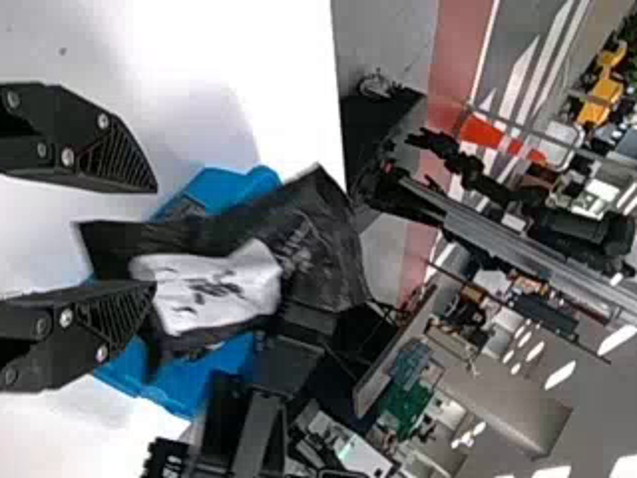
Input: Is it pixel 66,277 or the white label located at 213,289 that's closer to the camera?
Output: the white label located at 213,289
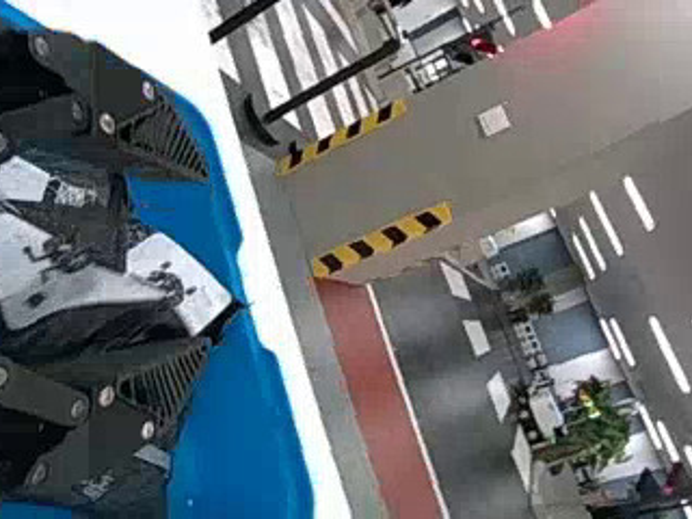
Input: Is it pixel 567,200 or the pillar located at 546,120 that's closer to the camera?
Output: the pillar located at 546,120
